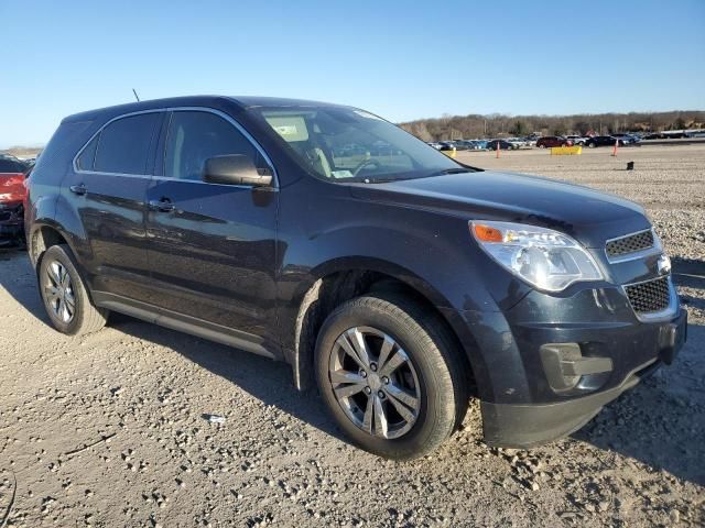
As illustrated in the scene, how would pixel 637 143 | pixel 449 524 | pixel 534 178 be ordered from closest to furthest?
pixel 449 524
pixel 534 178
pixel 637 143

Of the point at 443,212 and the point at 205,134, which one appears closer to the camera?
the point at 443,212

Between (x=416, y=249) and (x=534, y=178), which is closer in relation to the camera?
(x=416, y=249)

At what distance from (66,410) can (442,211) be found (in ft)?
8.75

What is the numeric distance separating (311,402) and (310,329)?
2.14 ft

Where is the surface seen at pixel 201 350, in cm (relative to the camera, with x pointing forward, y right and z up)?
(457, -120, -69)

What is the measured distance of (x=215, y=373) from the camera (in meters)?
4.12

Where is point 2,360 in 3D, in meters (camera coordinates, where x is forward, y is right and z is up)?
(4.54, -2.75, -0.76)

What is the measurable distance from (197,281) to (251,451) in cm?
115

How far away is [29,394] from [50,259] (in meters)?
1.56

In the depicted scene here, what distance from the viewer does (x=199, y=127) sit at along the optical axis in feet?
12.6

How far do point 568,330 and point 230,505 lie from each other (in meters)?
1.71

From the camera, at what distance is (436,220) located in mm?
2707

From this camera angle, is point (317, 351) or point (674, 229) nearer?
point (317, 351)

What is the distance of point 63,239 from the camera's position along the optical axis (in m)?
5.03

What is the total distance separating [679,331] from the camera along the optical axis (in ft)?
9.32

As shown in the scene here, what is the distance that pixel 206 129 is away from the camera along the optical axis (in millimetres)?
3799

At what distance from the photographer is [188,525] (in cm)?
252

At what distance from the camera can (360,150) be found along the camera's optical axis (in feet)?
12.4

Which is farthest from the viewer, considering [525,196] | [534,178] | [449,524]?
[534,178]

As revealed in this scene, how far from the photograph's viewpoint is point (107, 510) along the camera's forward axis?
8.61 ft

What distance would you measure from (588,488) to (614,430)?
585mm

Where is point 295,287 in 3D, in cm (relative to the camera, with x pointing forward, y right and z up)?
(316, -31, -13)
